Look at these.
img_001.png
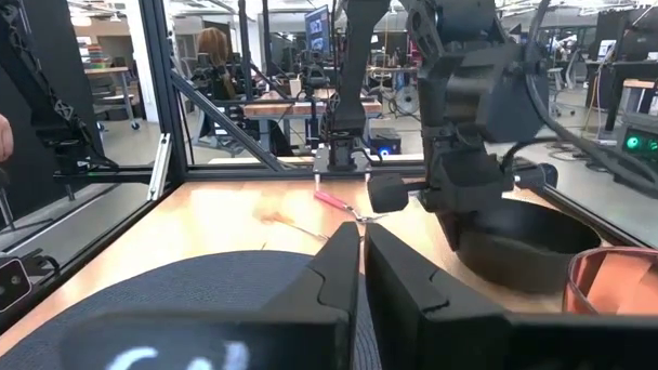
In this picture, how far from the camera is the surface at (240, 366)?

The camera is 3.6 centimeters from the surface at (240, 366).

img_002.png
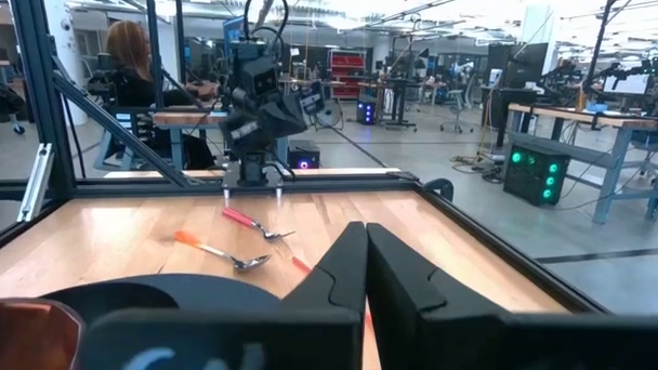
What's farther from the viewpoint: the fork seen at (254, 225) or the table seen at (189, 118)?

I think the table.

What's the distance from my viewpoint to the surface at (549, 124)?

I'd estimate 362.3 centimeters.

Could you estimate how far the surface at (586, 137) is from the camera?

About 350.3 centimeters.

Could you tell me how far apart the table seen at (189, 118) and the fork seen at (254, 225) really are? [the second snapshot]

149.2 centimeters

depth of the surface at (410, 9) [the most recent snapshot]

I'd estimate 486.2 centimeters.

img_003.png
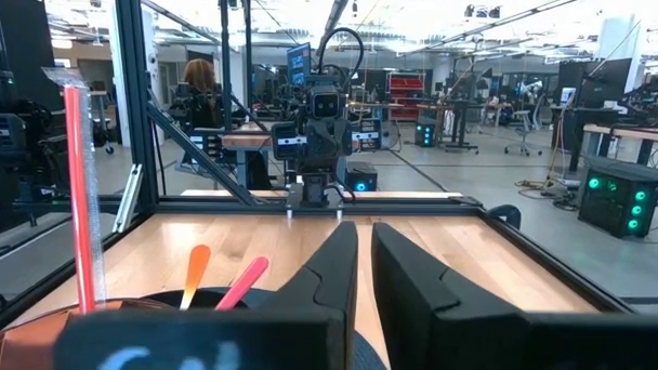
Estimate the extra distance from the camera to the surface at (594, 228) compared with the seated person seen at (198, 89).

92.0 centimeters.

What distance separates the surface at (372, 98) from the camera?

Estimated at 501.8 centimeters.

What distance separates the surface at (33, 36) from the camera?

Approximately 268.1 centimeters.

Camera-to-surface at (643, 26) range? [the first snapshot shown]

Roughly 315.7 centimeters from the viewpoint.

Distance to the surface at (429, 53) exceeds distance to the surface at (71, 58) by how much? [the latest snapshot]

The surface at (429, 53) is farther by 86.4 centimeters.

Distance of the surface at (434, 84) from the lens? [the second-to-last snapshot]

About 525.2 centimeters from the camera.

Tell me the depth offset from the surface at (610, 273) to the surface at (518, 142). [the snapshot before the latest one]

The surface at (518, 142) is farther by 125.4 centimeters.

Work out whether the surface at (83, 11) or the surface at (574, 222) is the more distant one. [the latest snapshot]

Farther: the surface at (83, 11)

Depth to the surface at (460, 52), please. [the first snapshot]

Somewhere near 32.5 centimeters.

